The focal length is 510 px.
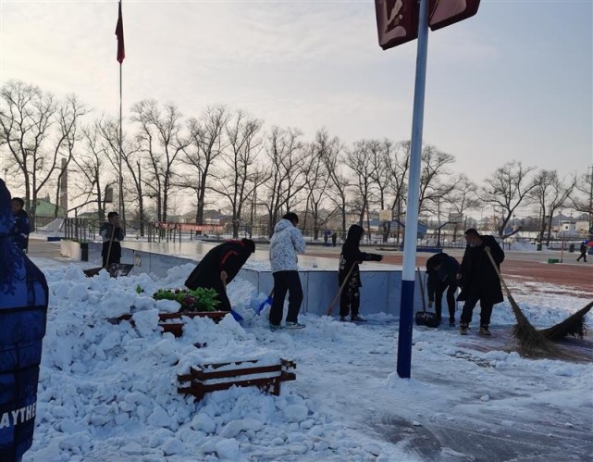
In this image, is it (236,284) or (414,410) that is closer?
(414,410)

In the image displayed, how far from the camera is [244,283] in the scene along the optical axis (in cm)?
875

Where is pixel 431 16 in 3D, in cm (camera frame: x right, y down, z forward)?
(124, -197, 469)

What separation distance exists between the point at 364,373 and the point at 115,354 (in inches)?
96.4

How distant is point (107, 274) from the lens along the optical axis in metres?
6.69

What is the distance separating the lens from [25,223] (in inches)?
356

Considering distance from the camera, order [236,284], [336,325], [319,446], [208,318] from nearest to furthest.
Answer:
[319,446] → [208,318] → [336,325] → [236,284]

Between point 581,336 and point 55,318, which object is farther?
point 581,336

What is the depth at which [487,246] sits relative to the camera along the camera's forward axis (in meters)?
7.48

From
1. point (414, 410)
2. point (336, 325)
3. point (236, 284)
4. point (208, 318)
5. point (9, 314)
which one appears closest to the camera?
point (9, 314)

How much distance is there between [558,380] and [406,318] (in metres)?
1.86

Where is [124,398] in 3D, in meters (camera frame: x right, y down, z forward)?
(-1.26, 1.23, 3.75)

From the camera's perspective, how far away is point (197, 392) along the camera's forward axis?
12.5ft

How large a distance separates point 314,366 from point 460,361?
178 cm

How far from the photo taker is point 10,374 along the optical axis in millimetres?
1633

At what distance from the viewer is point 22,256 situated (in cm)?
171

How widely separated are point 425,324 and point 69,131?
50007 millimetres

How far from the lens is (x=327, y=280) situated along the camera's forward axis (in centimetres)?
864

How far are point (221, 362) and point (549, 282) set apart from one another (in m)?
15.2

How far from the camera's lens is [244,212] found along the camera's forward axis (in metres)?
56.8

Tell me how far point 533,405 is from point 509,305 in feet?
18.6

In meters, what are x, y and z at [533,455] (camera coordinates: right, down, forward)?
(1.59, 1.51, 3.45)

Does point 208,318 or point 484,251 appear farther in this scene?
point 484,251
